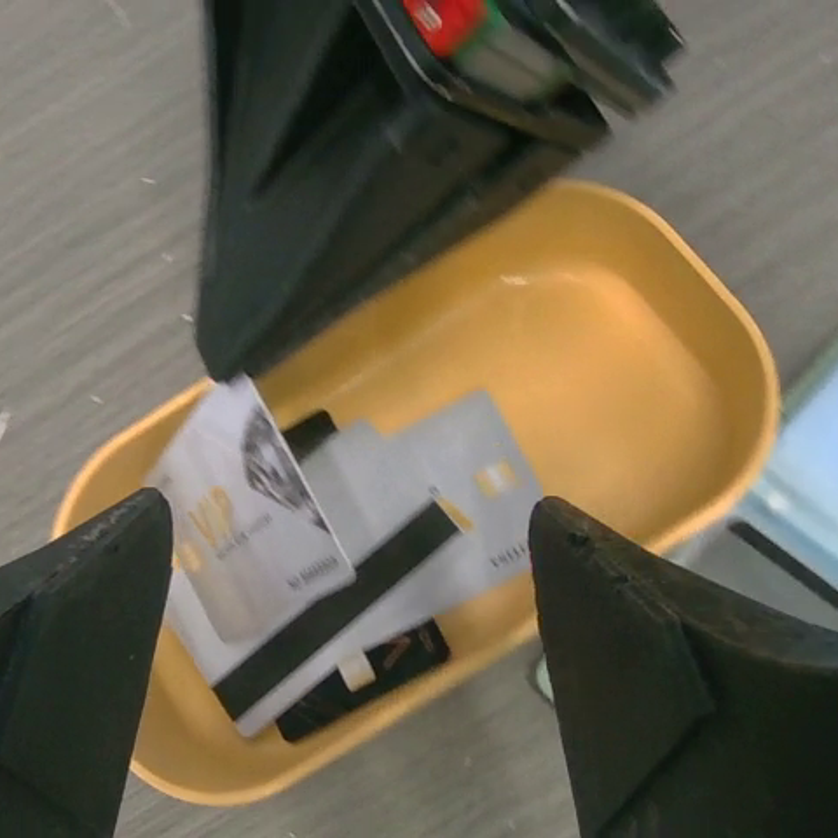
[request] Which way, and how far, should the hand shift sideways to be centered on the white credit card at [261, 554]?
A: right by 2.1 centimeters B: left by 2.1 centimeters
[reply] B
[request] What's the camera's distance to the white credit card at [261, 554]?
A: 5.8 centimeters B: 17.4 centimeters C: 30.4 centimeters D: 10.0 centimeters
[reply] B
